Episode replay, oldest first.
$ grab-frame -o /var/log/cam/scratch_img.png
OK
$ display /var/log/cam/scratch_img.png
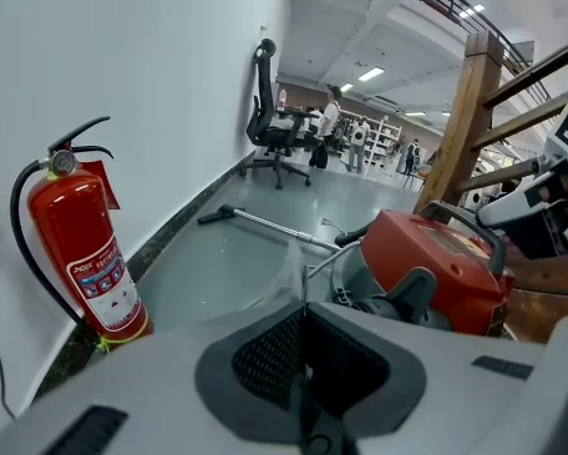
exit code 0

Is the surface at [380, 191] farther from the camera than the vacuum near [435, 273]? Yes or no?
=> yes
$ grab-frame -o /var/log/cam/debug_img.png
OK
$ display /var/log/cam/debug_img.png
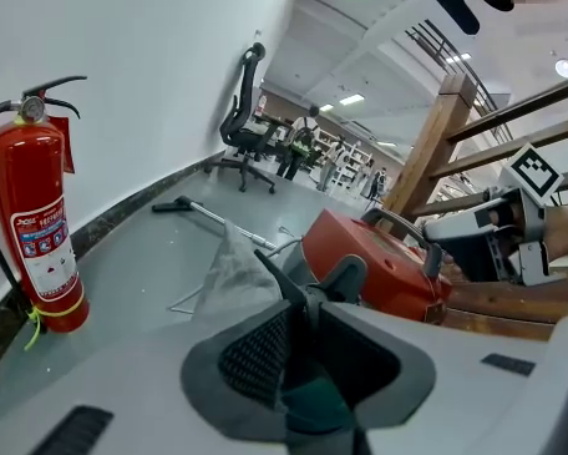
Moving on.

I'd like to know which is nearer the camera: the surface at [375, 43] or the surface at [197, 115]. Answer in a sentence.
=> In the comparison between the surface at [375, 43] and the surface at [197, 115], the closer to the camera is the surface at [197, 115].
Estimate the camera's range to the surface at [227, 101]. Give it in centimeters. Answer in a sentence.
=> The picture puts the surface at [227, 101] at a depth of 144.1 centimeters.
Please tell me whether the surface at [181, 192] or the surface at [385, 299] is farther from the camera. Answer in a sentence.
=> Of the surface at [181, 192] and the surface at [385, 299], the one with the larger depth is the surface at [181, 192].
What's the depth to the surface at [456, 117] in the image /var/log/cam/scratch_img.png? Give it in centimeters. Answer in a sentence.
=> The surface at [456, 117] in the image /var/log/cam/scratch_img.png sits 60.5 centimeters from the camera.
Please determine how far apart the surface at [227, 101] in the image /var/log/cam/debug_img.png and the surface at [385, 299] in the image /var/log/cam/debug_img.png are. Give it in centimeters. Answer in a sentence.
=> The surface at [227, 101] in the image /var/log/cam/debug_img.png and the surface at [385, 299] in the image /var/log/cam/debug_img.png are 184.9 centimeters apart.
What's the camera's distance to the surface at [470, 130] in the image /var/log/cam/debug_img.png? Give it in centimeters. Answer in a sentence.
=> The picture puts the surface at [470, 130] in the image /var/log/cam/debug_img.png at a depth of 56.8 centimeters.
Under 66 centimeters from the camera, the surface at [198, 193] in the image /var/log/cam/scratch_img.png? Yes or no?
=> no
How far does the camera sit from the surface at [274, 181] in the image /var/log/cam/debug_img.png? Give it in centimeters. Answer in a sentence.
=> Looking through the camera, the surface at [274, 181] in the image /var/log/cam/debug_img.png is about 228.9 centimeters away.
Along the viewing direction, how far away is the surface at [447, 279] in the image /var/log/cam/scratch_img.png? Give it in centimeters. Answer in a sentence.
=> In camera coordinates, the surface at [447, 279] in the image /var/log/cam/scratch_img.png has a depth of 12.5 centimeters.
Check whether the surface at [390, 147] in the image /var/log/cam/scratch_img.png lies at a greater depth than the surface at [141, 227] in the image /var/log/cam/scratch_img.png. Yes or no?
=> yes
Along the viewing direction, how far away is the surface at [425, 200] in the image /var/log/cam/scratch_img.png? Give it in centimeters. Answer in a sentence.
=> The depth at the surface at [425, 200] in the image /var/log/cam/scratch_img.png is 83.8 centimeters.
